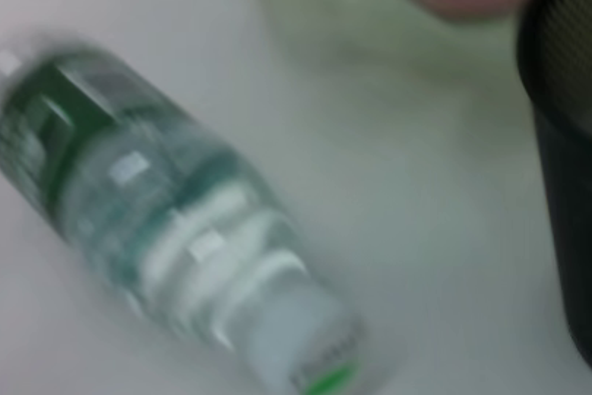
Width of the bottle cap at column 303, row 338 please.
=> 33 millimeters
